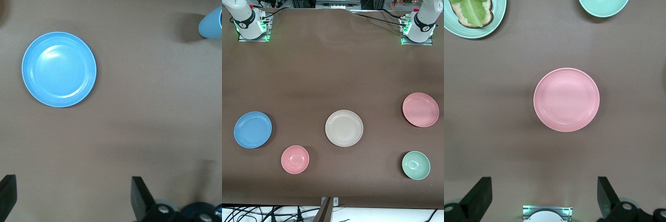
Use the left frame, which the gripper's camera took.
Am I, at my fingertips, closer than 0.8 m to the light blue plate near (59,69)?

Yes.

